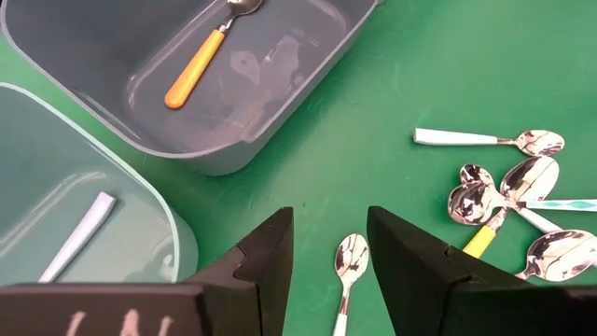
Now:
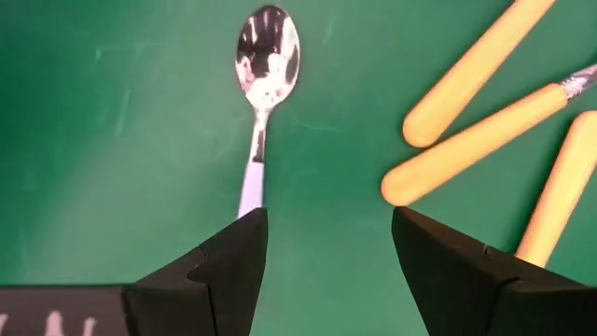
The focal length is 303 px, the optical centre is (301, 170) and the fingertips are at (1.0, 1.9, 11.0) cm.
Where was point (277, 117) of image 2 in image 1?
[355, 287]
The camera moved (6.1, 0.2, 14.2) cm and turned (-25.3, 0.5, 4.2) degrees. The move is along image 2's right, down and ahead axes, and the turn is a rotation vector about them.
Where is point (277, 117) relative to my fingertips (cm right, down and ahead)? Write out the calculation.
Match in image 1: (355, 287)
Lens distortion: small
Without the rotation = (355, 287) rotated by (25.3, -0.5, -4.2) degrees = (352, 144)
Disparity in x = 352 − 277 = 75 px
Pixels from centre = 352 − 301 = 51 px
Depth = (focal length × move right − pixels from centre × move ahead) / disparity = (303 × 6.1 − 51 × 14.2) / 75 = (1848.3 − 724.2) / 75 = 1124.1 / 75 = 15.0 cm
Right of the camera = (x − centre x) × depth / focal length = (277 − 301) × 15.0 / 303 = -1.2 cm
Down from the camera = (y − centre y) × depth / focal length = (117 − 170) × 15.0 / 303 = -2.6 cm
Offset = (right, down, depth) − fingertips = (-1.2, -2.6, 15.0) − (1.0, 1.9, 11.0) = (-2.2, -4.5, 4.0) cm
Is that point where the fingertips would close? no
